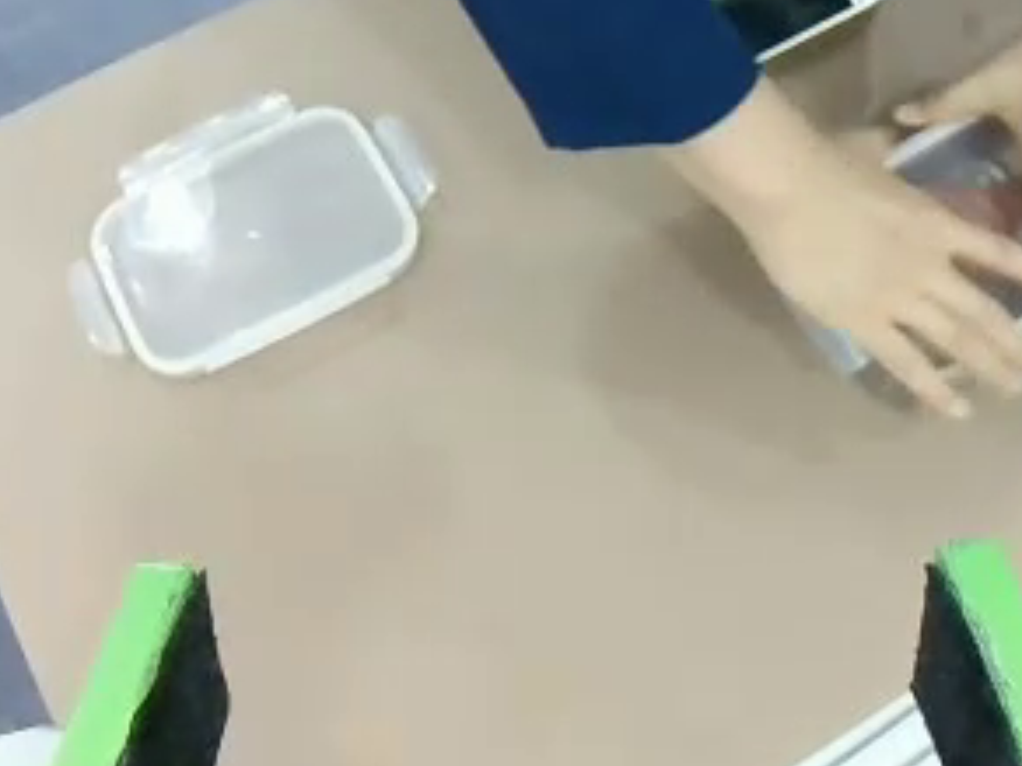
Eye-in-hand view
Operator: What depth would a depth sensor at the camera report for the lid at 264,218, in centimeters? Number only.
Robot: 76.3
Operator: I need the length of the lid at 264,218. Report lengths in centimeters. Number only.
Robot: 22.8
